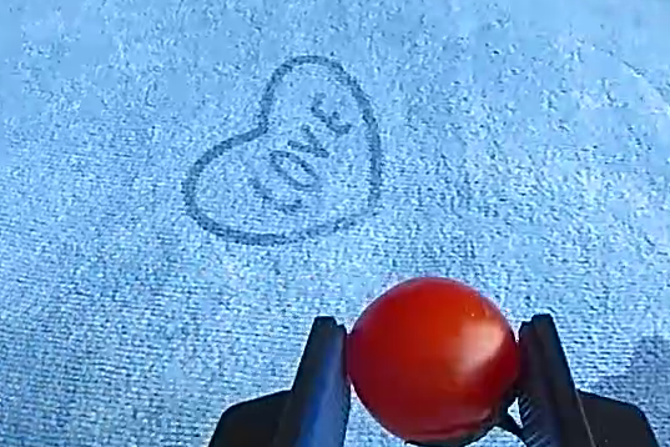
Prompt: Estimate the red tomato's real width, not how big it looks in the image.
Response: The red tomato: about 0.026 m.

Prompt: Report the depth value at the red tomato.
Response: 0.109 m or so.

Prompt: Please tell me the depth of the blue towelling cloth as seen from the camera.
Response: About 0.203 m from the camera.

